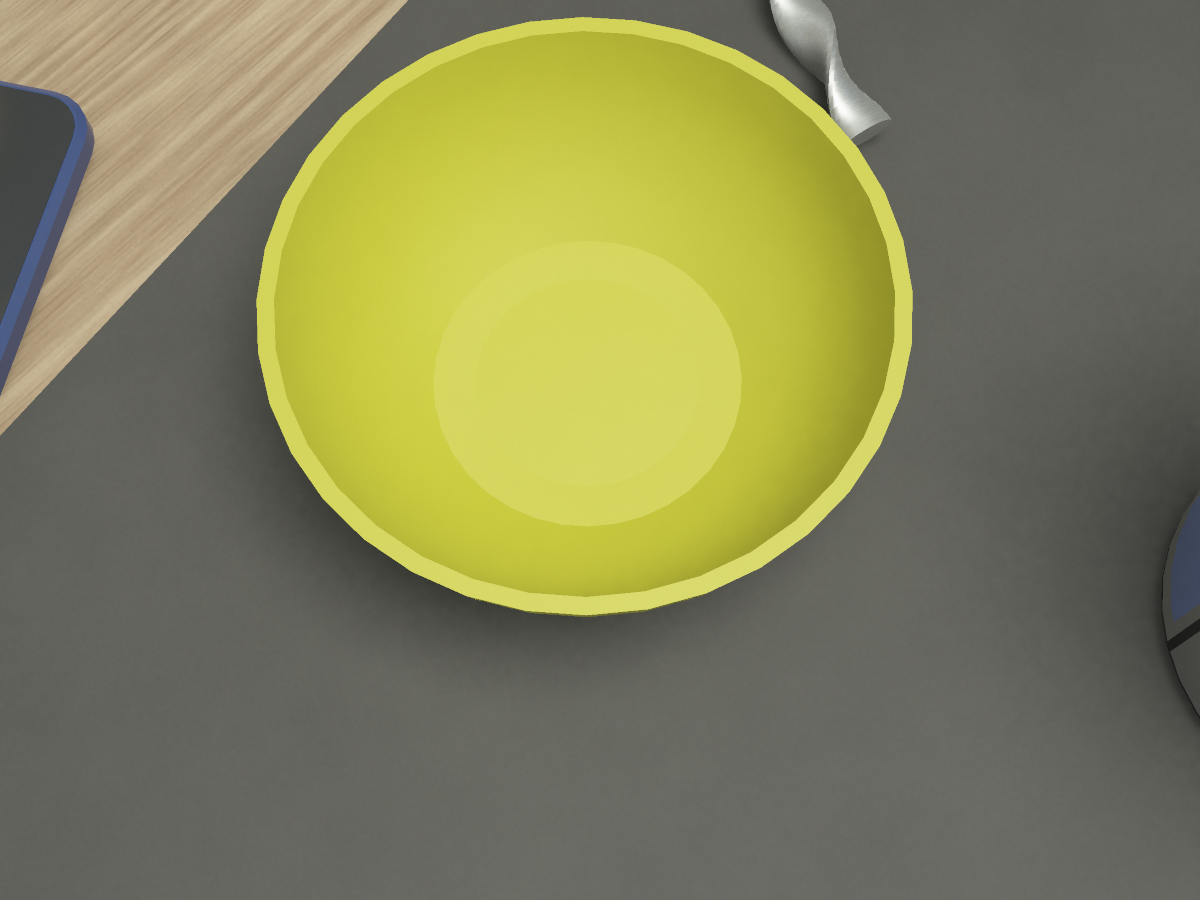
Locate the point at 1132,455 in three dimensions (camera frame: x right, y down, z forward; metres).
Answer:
(0.103, 0.001, 0.311)

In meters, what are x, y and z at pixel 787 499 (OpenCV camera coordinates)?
(0.033, 0.009, 0.283)

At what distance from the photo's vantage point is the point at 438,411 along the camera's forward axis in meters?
0.310

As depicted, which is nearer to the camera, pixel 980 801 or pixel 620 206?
pixel 980 801

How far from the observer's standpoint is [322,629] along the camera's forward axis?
300 millimetres

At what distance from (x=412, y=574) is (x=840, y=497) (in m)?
0.086

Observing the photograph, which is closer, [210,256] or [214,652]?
[214,652]

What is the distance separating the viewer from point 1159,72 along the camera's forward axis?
34.0 centimetres

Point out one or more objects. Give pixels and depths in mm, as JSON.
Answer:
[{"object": "bowl", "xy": [584, 316], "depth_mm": 317}]

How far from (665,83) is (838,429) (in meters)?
0.074

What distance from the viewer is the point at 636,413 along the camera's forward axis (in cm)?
31.0

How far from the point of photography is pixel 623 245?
1.056ft

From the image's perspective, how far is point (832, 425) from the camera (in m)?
0.288

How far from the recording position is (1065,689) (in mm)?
295

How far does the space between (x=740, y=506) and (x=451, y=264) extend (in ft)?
0.248

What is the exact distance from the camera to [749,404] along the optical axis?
308mm

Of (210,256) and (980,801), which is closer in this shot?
(980,801)

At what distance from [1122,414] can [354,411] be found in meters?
0.148
